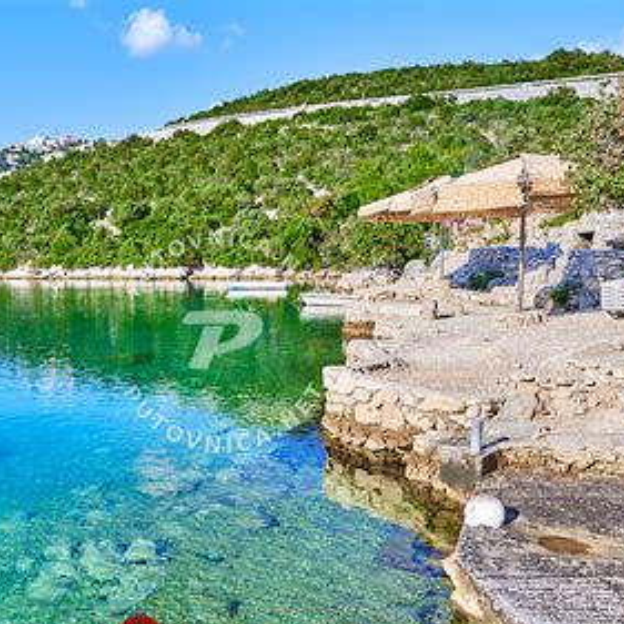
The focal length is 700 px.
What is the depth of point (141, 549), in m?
5.92
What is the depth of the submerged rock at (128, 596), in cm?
519.1
